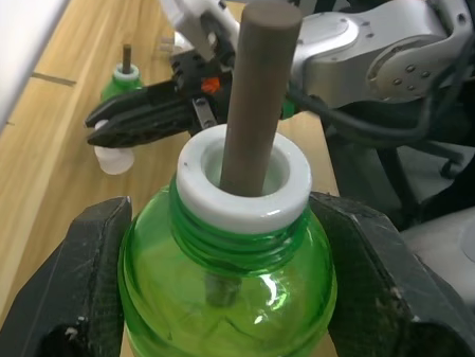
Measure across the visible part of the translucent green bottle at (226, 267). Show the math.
True size ≈ 3.9 cm
Edge pixels: (121, 290), (328, 246)
Apparent size = sqrt((328 - 121)^2 + (290 - 246)^2) = 212 px
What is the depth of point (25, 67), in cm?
40.4
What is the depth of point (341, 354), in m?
0.076
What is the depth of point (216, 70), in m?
0.253
